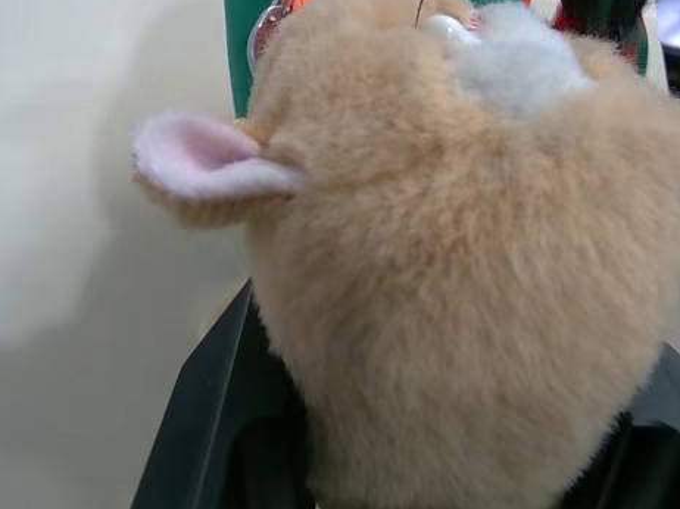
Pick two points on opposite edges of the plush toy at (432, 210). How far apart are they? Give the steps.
Real size ≈ 6.0 cm
Endpoints: (289, 18), (602, 438)
Size in pixels = √((602 - 289)² + (438 - 18)²) = 524 px
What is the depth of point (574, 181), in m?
0.06
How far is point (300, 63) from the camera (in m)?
0.07
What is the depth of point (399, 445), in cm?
6.0
